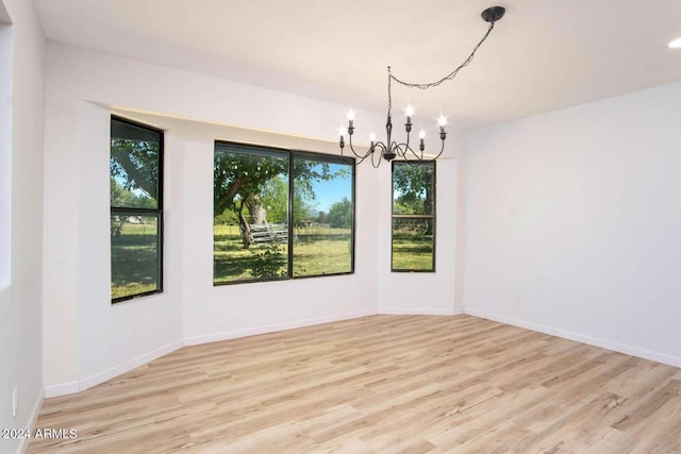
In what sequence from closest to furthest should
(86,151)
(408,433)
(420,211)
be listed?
1. (408,433)
2. (86,151)
3. (420,211)

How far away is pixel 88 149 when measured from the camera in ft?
9.47

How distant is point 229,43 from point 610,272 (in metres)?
4.40

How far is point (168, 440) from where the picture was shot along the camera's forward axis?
2.20 meters

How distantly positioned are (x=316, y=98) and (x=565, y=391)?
143 inches

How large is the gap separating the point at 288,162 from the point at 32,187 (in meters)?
2.68

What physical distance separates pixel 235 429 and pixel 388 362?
1.63 meters

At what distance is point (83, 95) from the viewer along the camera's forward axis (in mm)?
2832

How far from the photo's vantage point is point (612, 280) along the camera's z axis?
3.90m

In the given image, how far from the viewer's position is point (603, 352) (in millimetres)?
3834

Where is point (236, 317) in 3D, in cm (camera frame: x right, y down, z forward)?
(-120, 105, 418)

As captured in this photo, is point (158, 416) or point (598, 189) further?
point (598, 189)

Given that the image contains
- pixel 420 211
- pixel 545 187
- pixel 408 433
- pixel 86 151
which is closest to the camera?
pixel 408 433

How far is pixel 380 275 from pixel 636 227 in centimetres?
303

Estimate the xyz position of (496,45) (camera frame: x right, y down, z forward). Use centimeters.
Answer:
(120, -140, 278)

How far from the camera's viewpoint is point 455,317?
5191 millimetres

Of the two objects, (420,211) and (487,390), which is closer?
(487,390)

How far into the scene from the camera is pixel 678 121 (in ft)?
11.4

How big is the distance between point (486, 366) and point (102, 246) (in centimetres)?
359

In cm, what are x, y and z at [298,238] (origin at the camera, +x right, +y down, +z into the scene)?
(-55, 15, 472)

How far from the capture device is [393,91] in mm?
3807

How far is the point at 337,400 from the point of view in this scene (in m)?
2.73

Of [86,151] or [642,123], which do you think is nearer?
[86,151]
